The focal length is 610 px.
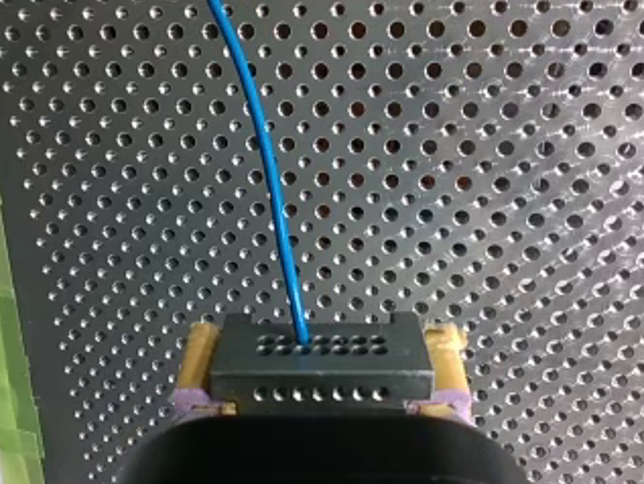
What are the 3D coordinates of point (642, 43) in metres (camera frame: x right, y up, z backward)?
(0.156, 0.096, -0.302)

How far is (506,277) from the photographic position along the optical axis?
359 millimetres

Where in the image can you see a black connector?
[319,375]

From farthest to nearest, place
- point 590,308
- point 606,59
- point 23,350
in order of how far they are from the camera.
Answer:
point 23,350 > point 590,308 > point 606,59

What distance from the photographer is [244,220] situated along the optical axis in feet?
1.231

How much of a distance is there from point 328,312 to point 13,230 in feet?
0.709

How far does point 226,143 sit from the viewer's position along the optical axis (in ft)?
1.189

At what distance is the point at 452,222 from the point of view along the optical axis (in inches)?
13.87

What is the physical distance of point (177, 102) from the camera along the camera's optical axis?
0.353 meters

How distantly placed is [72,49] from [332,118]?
0.154m

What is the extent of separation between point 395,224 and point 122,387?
0.235 m

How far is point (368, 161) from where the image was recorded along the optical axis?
1.139ft

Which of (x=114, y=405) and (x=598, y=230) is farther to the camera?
(x=114, y=405)

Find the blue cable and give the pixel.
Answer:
(275, 171)

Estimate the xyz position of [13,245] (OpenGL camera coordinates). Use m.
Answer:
(-0.207, -0.002, -0.411)

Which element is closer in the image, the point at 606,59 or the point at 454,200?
the point at 606,59

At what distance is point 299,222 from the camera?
0.368 metres

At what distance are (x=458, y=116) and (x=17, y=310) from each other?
326 mm

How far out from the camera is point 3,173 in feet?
1.283
